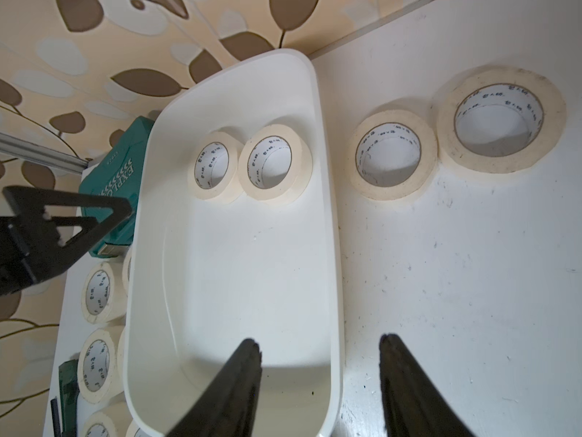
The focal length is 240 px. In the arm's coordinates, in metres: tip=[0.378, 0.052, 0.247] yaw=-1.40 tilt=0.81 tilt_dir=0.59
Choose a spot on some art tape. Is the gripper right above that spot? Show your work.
Art tape: at (393, 150)
Going straight down, the gripper lands at: (388, 307)
Gap right in the image ≈ 0.021 m
Gap up in the image ≈ 0.193 m
Image right, in the arm's axes = (cos(yaw), sin(yaw)) = (cos(-1.40), sin(-1.40)) = (0.170, -0.985)
Image up, in the arm's axes = (-sin(yaw), cos(yaw)) = (0.985, 0.170)
Move = gap right · image right + gap up · image up = 0.021 · (0.170, -0.985) + 0.193 · (0.985, 0.170) = (0.194, 0.012) m
Target = tip + move = (0.378, 0.052) + (0.194, 0.012) = (0.572, 0.064) m
Length of the move = √(0.194² + 0.012²) = 0.194 m
Lined up (within 0.02 m)? 0.194 ≥ 0.02, so no
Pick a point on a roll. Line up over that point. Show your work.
Roll: at (274, 157)
Going straight down, the gripper lands at: (388, 307)
Gap right in the image ≈ -0.168 m
Gap up in the image ≈ 0.220 m
Image right, in the arm's axes = (cos(yaw), sin(yaw)) = (cos(-1.40), sin(-1.40)) = (0.170, -0.985)
Image up, in the arm's axes = (-sin(yaw), cos(yaw)) = (0.985, 0.170)
Move = gap right · image right + gap up · image up = -0.168 · (0.170, -0.985) + 0.220 · (0.985, 0.170) = (0.188, 0.203) m
Target = tip + move = (0.378, 0.052) + (0.188, 0.203) = (0.566, 0.255) m
Length of the move = √(0.188² + 0.203²) = 0.277 m
Lined up to begin with (within 0.02 m)? 0.277 ≥ 0.02, so no
